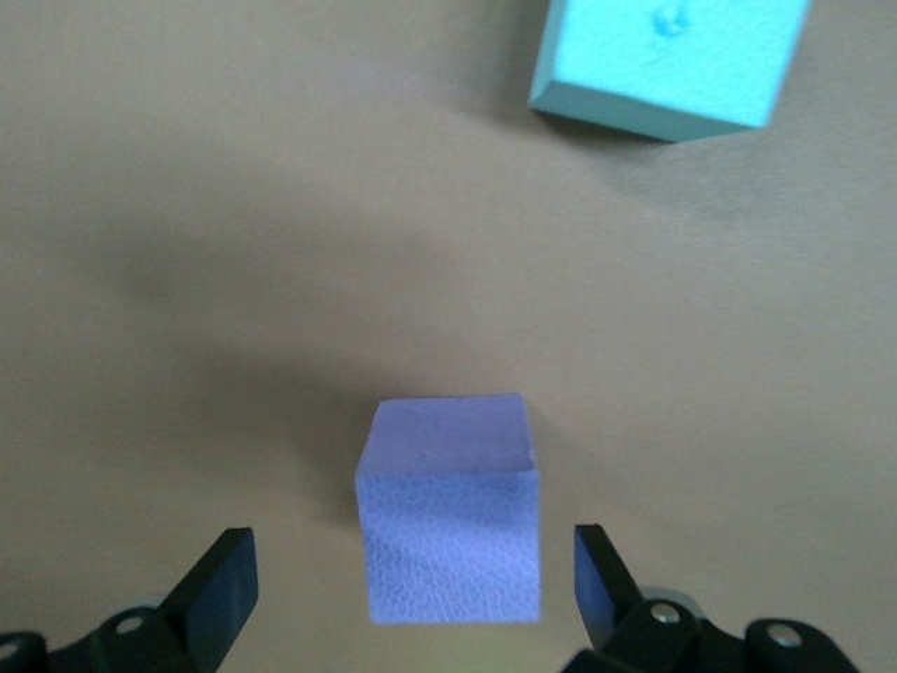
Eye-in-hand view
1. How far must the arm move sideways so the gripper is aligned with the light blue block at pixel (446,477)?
Right by 1 centimetre.
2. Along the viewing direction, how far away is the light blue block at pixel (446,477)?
~17 centimetres.
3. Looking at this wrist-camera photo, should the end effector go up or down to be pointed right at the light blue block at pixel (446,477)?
Up.
